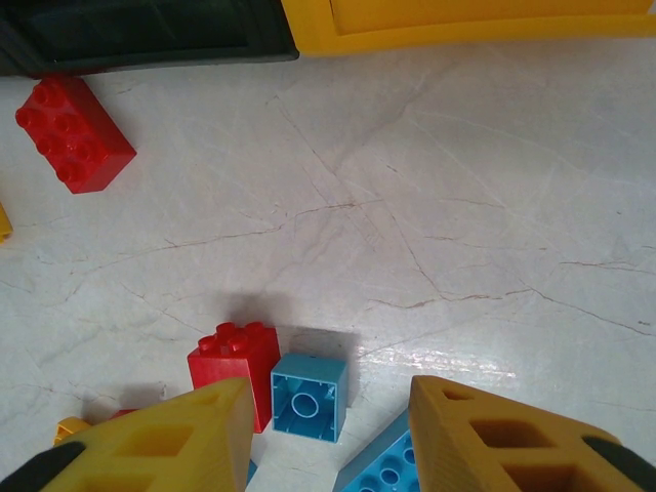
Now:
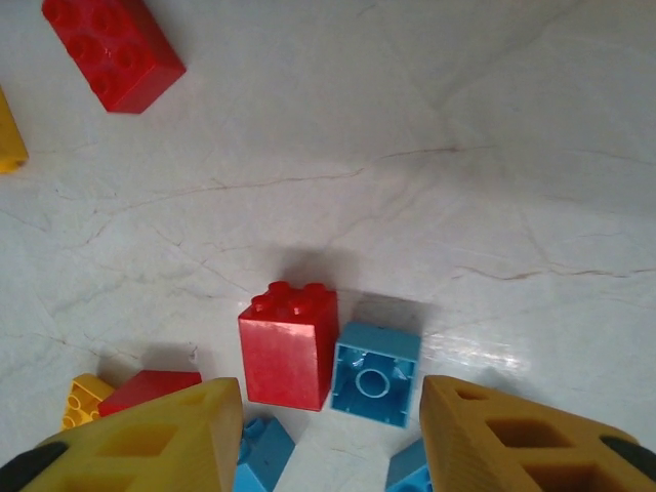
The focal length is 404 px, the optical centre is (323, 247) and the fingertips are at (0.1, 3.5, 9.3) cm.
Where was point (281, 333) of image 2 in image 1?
[222, 368]
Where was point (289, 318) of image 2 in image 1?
[229, 354]
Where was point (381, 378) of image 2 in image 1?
[312, 400]
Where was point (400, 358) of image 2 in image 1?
[323, 382]
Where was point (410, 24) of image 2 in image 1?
[305, 109]
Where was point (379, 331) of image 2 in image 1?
[312, 359]
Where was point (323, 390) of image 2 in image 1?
[265, 414]
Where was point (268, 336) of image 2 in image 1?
[212, 371]
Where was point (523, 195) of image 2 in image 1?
[410, 237]
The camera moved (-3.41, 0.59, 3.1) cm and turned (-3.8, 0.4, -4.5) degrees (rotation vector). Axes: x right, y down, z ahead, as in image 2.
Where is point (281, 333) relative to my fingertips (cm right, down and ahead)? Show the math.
In image 1: (222, 368)
Lens distortion: small
With the camera's turn undone = (222, 368) rotated by (3.8, -0.4, 4.5) degrees = (213, 331)
Parallax in x = 213 − 281 = -68 px
Pixels from centre = 213 − 323 = -110 px
Depth = (focal length × move right − pixels from centre × move ahead) / parallax = (404 × (-3.41) − (-110) × 3.1) / (-68) = (-1377.64 − (-341)) / (-68) = -1036.64 / (-68) = 15.2 cm
Right of the camera = (x − centre x) × depth / focal length = (281 − 323) × 15.2 / 404 = -1.6 cm
Down from the camera = (y − centre y) × depth / focal length = (333 − 247) × 15.2 / 404 = 3.2 cm
From the fingertips = (right, down, depth) − fingertips = (-1.6, 3.2, 15.2) − (0.1, 3.5, 9.3) = (-1.7, -0.3, 5.9) cm
Between the fingers? no
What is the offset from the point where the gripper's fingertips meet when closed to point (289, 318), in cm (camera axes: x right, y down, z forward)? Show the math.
In image 1: (229, 354)
Lens distortion: small
With the camera's turn undone = (229, 354) rotated by (3.8, -0.4, 4.5) degrees = (220, 318)
Parallax in x = 220 − 289 = -69 px
Pixels from centre = 220 − 323 = -103 px
Depth = (focal length × move right − pixels from centre × move ahead) / parallax = (404 × (-3.41) − (-103) × 3.1) / (-69) = (-1377.64 − (-319.3)) / (-69) = -1058.34 / (-69) = 15.3 cm
Right of the camera = (x − centre x) × depth / focal length = (289 − 323) × 15.3 / 404 = -1.3 cm
Down from the camera = (y − centre y) × depth / focal length = (318 − 247) × 15.3 / 404 = 2.7 cm
From the fingertips = (right, down, depth) − fingertips = (-1.3, 2.7, 15.3) − (0.1, 3.5, 9.3) = (-1.4, -0.8, 6.0) cm
Between the fingers? no
